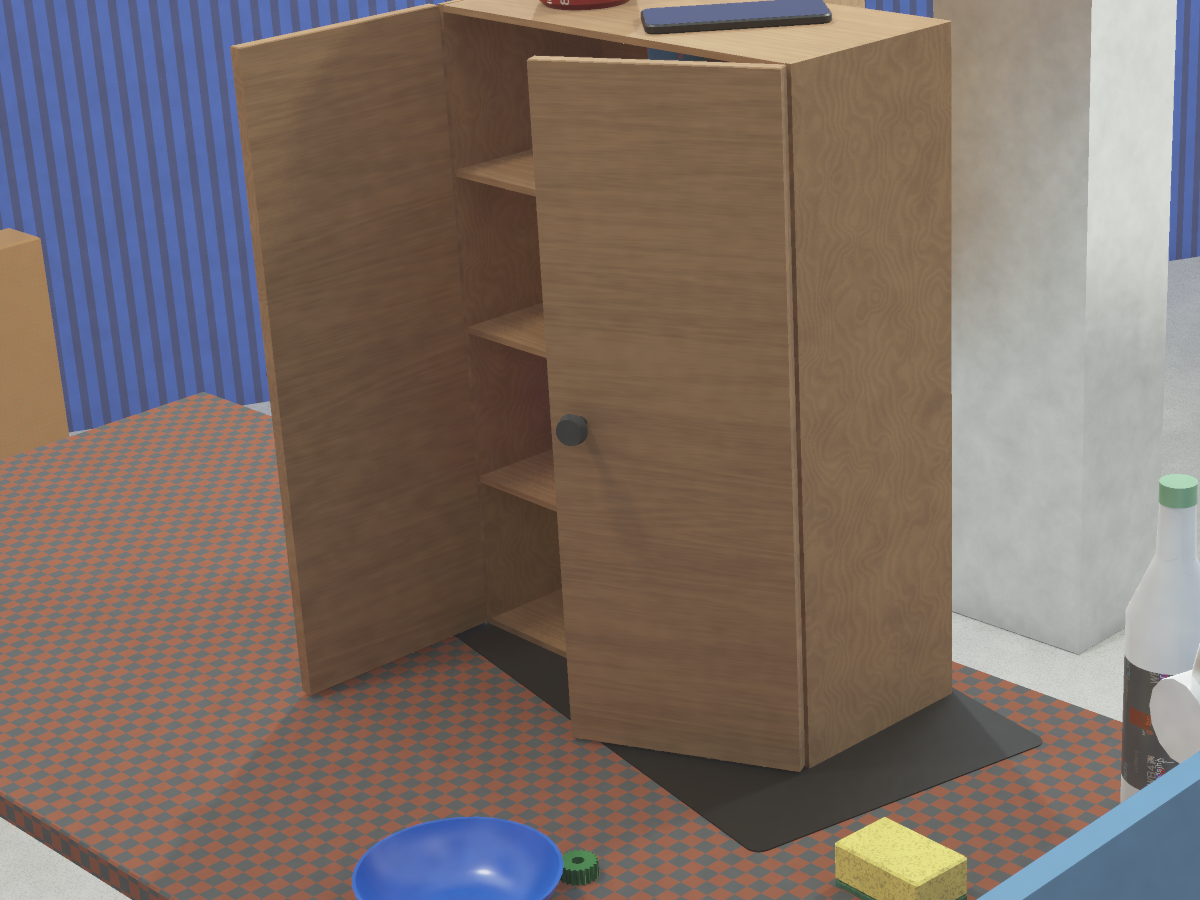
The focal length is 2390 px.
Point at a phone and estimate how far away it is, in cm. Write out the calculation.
Position in the image: (734, 16)
Edges: (642, 22), (829, 10)
Size in pixels = sqrt((829 - 642)^2 + (22 - 10)^2) = 187 px
Actual size ≈ 15.8 cm
Depth = focal length * actual size / size in pixels = 2390 * 15.8 / 187 = 201.9 cm
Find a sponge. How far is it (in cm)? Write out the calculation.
Position in the image: (898, 865)
Edges: (835, 858), (966, 858)
Size in pixels = 966 - 835 = 131 px
Actual size ≈ 10.4 cm
Depth = focal length * actual size / size in pixels = 2390 * 10.4 / 131 = 189.7 cm
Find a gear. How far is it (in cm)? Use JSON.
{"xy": [579, 868], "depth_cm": 193.8}
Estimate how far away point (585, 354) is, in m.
2.017
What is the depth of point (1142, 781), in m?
1.949
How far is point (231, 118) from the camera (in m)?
5.310
